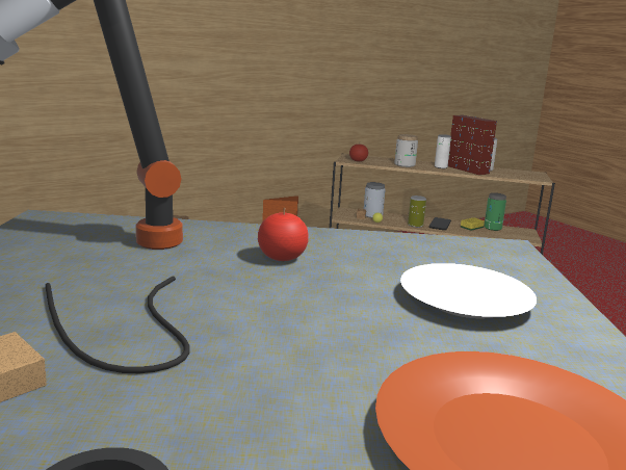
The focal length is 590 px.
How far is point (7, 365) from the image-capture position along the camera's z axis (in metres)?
0.542

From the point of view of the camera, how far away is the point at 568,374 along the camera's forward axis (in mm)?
611

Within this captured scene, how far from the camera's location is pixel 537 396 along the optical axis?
0.594m

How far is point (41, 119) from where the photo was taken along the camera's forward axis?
8.757ft

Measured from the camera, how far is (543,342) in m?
0.716

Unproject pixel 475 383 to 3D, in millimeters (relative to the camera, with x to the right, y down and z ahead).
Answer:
(163, 148, 607)

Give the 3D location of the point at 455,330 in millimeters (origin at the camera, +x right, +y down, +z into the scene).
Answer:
(174, 115, 733)

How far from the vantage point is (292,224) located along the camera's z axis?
0.887 m

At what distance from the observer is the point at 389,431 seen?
1.662 feet

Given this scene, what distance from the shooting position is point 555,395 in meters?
0.592

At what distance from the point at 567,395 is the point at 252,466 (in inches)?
12.44

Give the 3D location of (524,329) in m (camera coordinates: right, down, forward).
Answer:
(0.262, 0.116, 0.747)

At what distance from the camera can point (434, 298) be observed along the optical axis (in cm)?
80.8

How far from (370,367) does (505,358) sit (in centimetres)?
14.2
